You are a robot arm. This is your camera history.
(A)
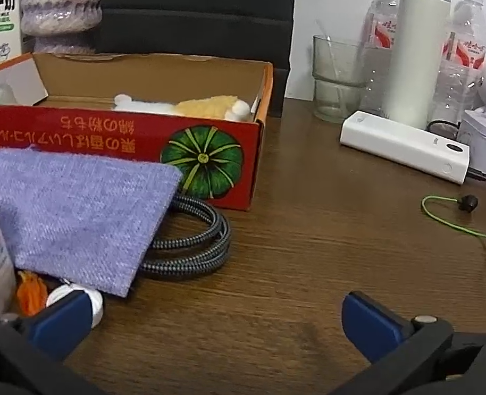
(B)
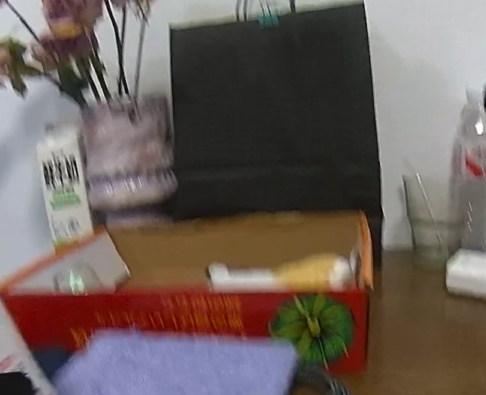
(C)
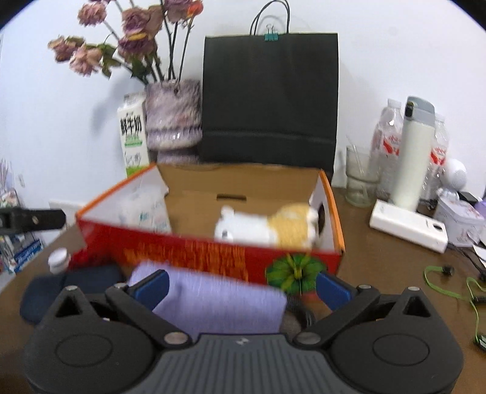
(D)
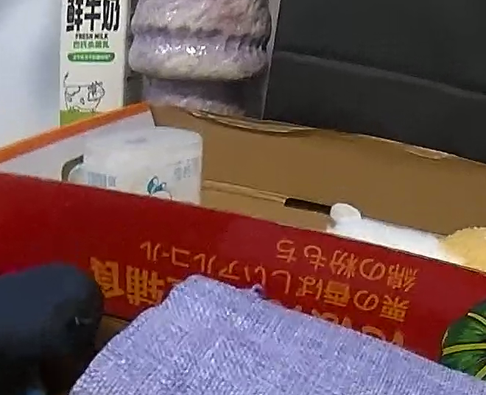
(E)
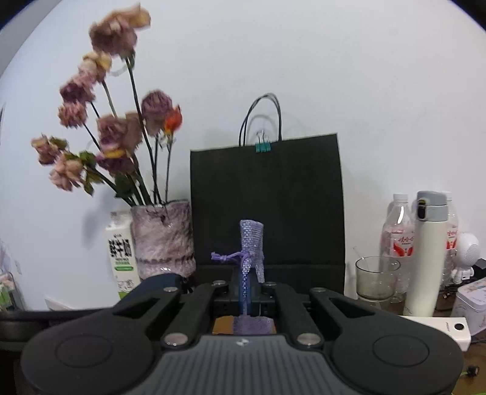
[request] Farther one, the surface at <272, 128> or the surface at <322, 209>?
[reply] The surface at <272, 128>
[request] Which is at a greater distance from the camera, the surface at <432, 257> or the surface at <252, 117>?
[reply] The surface at <252, 117>
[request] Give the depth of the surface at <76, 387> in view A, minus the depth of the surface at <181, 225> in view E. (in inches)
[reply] -13.9 inches
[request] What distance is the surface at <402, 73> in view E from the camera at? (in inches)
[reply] 13.6 inches
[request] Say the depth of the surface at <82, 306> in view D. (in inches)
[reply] 8.0 inches
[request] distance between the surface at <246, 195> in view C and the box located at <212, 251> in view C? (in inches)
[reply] 9.3 inches
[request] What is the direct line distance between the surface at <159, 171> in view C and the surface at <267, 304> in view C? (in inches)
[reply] 14.7 inches
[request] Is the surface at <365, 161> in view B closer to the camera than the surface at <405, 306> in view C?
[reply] No
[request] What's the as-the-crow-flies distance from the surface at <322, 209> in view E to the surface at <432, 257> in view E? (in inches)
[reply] 8.2 inches
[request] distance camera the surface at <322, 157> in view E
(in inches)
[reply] 12.4 inches
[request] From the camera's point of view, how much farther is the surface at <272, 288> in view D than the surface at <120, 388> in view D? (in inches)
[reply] 2.6 inches
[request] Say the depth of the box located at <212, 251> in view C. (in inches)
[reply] 8.3 inches
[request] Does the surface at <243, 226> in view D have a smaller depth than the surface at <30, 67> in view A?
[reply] Yes
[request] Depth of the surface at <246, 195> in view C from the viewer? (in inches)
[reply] 16.9 inches
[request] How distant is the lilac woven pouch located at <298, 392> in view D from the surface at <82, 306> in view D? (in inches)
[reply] 3.5 inches
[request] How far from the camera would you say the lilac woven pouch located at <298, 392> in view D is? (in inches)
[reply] 7.0 inches
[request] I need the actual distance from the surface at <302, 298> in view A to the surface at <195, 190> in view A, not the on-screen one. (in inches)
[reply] 4.5 inches
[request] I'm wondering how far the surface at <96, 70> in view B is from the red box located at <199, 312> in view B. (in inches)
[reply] 15.2 inches
